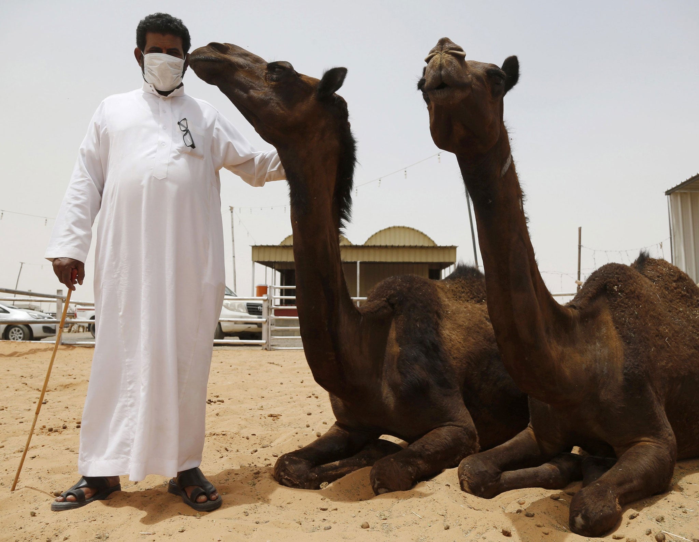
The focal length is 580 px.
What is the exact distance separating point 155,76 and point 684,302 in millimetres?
3546

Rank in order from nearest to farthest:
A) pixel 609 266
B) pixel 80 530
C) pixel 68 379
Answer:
1. pixel 80 530
2. pixel 609 266
3. pixel 68 379

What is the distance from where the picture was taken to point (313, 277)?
2.94m

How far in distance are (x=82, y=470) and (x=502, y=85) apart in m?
2.77

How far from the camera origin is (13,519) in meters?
2.73

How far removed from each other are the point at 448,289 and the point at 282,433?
5.80ft

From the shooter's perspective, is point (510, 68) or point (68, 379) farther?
point (68, 379)

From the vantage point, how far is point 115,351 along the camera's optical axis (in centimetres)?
303

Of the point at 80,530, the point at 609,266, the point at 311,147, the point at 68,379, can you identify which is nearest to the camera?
the point at 80,530

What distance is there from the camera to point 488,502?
9.07 ft

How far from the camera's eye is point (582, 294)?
3.37m

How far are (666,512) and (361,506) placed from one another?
4.54 ft

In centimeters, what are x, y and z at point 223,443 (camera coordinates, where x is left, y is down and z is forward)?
(95, 130, 434)

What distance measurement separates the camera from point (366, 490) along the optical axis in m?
3.11

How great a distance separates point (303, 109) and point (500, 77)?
1003mm

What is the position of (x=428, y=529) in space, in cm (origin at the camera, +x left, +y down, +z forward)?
(-33, 109, 244)

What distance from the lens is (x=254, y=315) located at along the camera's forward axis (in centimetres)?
1541

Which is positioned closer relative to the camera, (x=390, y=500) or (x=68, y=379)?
(x=390, y=500)

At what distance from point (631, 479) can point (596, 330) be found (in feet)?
2.56

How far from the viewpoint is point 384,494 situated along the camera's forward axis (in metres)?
2.91

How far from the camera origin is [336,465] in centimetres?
337

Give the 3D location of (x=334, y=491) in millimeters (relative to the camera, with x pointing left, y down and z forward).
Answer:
(78, 1187, 3107)

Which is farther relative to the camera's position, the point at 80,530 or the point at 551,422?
the point at 551,422
